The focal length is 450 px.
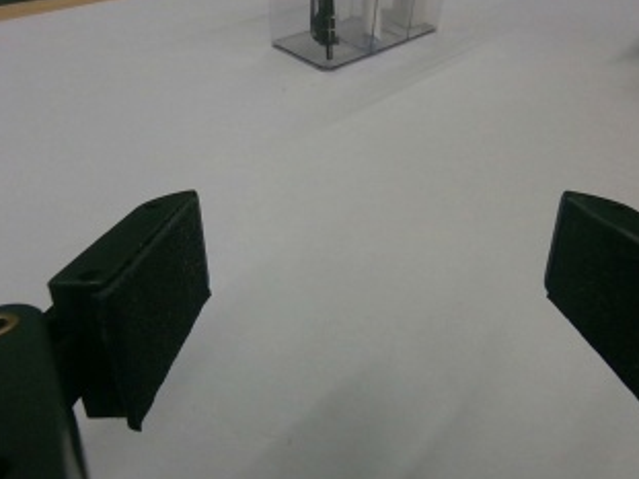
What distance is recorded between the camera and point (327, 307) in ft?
0.519

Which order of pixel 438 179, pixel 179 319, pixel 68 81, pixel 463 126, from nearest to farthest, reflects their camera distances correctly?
pixel 179 319 → pixel 438 179 → pixel 463 126 → pixel 68 81

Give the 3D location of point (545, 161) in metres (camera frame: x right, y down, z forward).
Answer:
(0.119, -0.041, 0.227)

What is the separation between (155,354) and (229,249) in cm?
9.7

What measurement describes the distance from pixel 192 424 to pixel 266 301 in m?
0.047

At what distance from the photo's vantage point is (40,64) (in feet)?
0.961

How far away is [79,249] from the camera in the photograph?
0.578ft

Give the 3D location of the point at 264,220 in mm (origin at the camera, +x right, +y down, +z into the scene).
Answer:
(-23, -8, 191)

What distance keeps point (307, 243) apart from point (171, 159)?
0.290ft

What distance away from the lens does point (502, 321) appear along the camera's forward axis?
154 millimetres

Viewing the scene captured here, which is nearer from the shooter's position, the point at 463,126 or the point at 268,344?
the point at 268,344

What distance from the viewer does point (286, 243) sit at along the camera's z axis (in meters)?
0.181

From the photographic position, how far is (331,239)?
18.3cm

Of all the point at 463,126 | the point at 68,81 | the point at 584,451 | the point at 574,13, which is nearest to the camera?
the point at 584,451

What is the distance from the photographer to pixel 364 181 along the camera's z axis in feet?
0.694

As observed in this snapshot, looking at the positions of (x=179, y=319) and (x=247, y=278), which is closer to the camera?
(x=179, y=319)

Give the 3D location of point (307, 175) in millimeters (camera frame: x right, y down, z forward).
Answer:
(-6, -30, 213)

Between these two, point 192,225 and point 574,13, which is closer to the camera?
point 192,225

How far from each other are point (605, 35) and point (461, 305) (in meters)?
0.344

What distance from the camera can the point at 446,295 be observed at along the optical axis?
162mm

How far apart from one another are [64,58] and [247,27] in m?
0.129

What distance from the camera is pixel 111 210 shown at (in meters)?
0.193

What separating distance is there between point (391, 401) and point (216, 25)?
31.8cm
